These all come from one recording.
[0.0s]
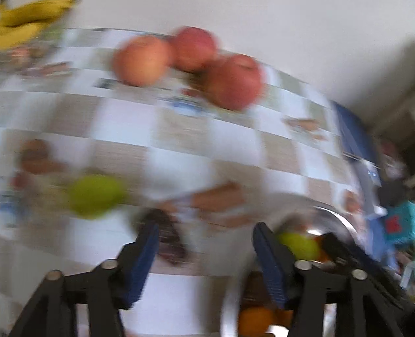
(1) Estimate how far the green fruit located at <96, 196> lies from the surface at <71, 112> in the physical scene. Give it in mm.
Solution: 122mm
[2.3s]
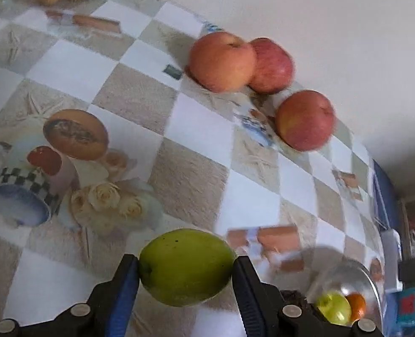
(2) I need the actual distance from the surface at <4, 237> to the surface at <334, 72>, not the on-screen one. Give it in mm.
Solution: 487mm
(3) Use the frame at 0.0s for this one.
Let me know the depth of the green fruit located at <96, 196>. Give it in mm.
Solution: 138mm
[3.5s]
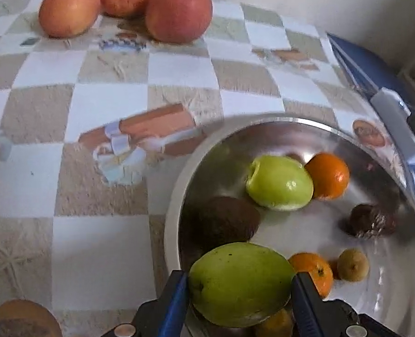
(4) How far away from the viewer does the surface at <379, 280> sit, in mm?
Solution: 198mm
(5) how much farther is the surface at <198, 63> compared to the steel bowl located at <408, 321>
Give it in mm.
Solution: 118mm
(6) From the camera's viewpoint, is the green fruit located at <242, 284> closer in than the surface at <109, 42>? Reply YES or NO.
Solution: YES
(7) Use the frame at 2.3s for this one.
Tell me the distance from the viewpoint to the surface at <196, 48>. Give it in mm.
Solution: 251mm
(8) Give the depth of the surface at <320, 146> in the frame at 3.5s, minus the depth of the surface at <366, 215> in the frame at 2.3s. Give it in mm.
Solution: -148mm
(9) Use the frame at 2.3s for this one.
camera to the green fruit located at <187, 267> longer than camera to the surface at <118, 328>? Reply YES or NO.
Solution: YES
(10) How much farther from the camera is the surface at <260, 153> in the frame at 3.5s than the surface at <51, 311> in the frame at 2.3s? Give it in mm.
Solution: 106mm
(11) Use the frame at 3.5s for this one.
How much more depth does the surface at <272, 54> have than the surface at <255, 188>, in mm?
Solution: 158mm
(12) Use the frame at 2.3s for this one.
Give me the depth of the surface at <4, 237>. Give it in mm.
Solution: 122mm
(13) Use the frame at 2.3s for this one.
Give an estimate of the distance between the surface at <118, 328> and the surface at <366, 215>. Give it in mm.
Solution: 445mm
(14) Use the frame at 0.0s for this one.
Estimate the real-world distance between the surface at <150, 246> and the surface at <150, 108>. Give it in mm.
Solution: 174mm
